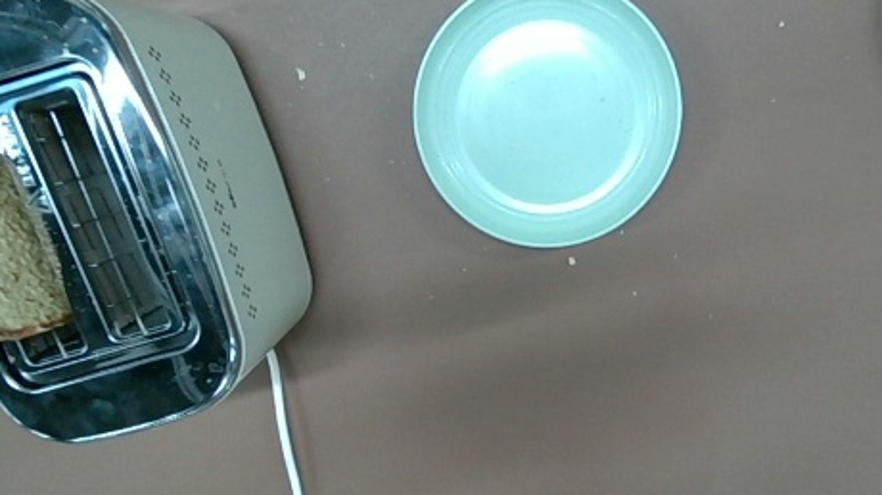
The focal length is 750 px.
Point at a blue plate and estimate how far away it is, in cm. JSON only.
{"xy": [545, 116], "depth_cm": 56.7}
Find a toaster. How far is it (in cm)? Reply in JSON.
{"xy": [119, 108], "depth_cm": 39.3}
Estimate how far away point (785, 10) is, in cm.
55.7
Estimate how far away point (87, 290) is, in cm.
41.5
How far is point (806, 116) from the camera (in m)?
0.575
